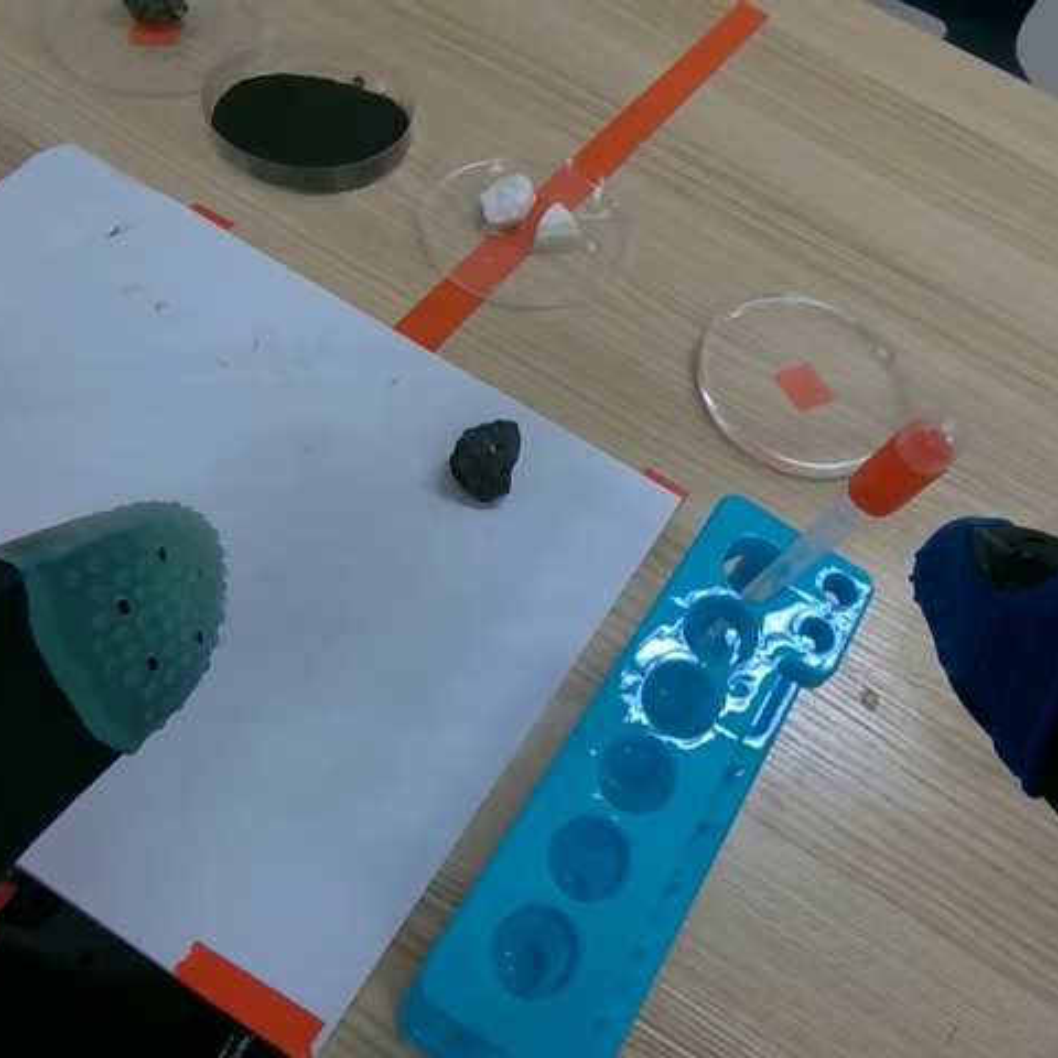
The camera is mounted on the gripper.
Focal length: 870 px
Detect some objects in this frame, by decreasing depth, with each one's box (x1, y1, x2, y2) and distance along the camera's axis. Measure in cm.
clear glass petri dish: [201, 42, 417, 194]; 41.2 cm
clear glass petri dish: [33, 0, 262, 97]; 38.7 cm
dish of black powder: [212, 73, 410, 168]; 38.4 cm
clear glass petri dish: [419, 156, 630, 309]; 37.8 cm
white rock: [533, 203, 582, 251]; 37.4 cm
white rock: [481, 174, 536, 227]; 37.3 cm
clear glass petri dish: [697, 293, 910, 478]; 37.3 cm
black rock: [450, 421, 520, 503]; 30.6 cm
blue test tube rack: [397, 498, 873, 1058]; 23.9 cm
test tube: [743, 410, 965, 602]; 18.7 cm

